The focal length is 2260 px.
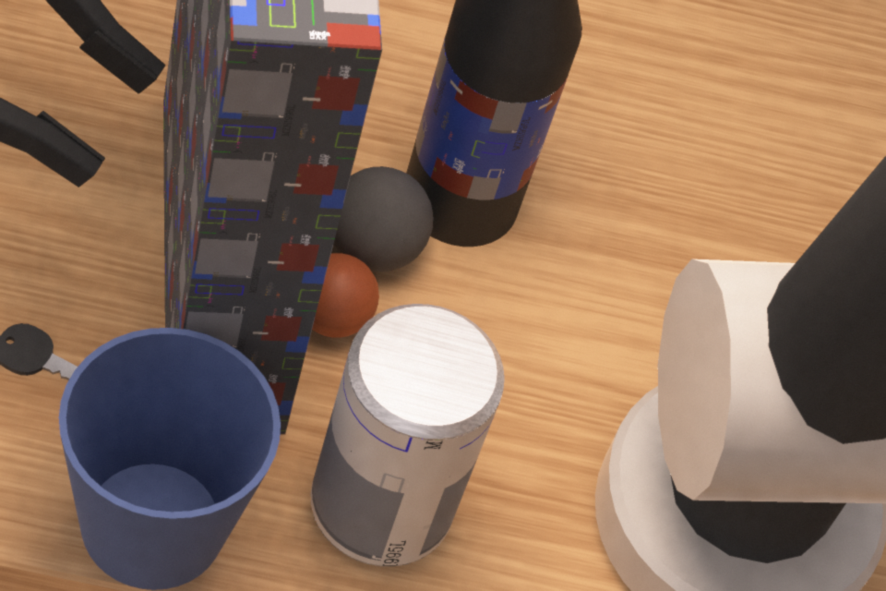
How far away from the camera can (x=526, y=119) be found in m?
1.046

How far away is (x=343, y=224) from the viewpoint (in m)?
1.076

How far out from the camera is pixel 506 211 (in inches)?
43.80

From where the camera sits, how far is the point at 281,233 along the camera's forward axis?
912mm

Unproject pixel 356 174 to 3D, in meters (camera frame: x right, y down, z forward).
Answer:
(-0.041, -0.058, 1.085)

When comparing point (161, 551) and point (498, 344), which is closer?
point (161, 551)

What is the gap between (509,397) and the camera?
42.59 inches

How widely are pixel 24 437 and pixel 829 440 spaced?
1.184 feet

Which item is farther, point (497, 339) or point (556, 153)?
point (556, 153)

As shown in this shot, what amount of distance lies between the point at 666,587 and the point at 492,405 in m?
0.137

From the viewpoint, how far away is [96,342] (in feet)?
3.466

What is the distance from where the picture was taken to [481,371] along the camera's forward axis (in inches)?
36.99

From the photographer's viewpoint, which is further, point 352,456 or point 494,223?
point 494,223

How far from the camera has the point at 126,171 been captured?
1.114 metres

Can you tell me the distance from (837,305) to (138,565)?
321mm

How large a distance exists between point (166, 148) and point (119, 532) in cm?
24.0

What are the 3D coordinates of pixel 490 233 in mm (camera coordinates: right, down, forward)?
(24, -31, 1122)
